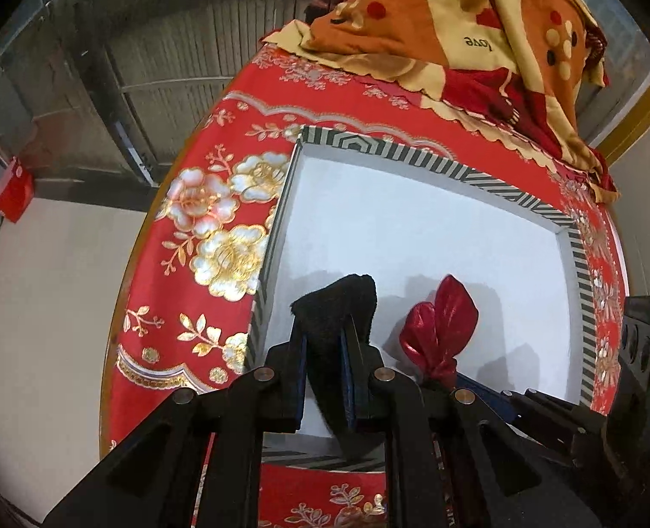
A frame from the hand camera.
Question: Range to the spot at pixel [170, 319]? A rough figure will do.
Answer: About 15 centimetres.

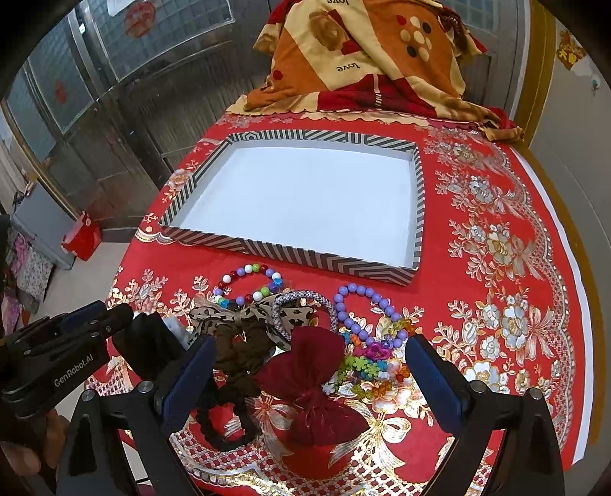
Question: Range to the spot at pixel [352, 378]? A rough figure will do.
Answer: About 19 centimetres.

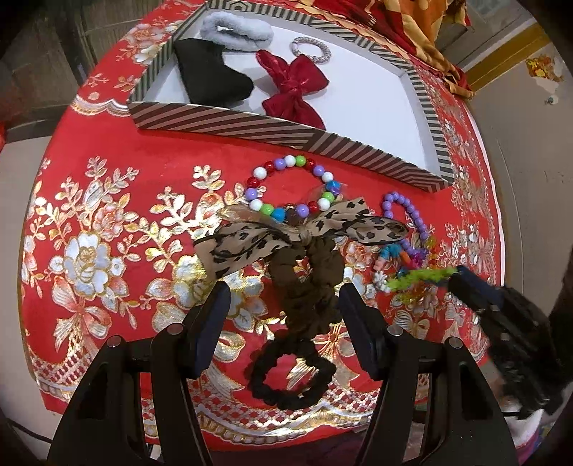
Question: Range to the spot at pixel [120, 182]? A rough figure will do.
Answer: About 13 centimetres.

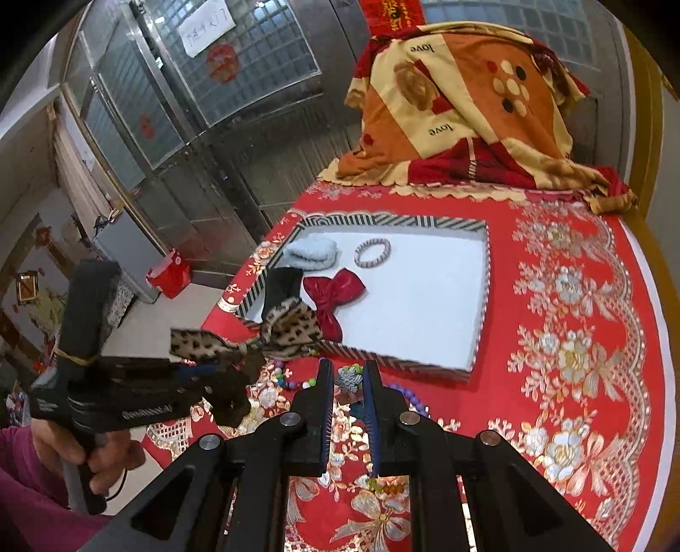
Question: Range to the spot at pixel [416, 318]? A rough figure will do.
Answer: About 31 centimetres.

